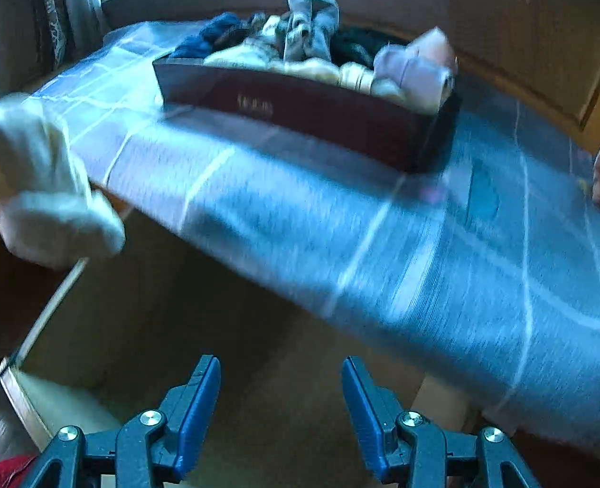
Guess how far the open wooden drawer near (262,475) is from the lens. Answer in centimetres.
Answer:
20.9 cm
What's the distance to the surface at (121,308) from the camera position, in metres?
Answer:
0.242 m
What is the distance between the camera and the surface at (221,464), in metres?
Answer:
0.213 m
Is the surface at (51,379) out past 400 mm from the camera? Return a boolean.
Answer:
false
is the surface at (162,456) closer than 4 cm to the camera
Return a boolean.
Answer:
false
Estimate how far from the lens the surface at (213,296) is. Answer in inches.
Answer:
12.3 in
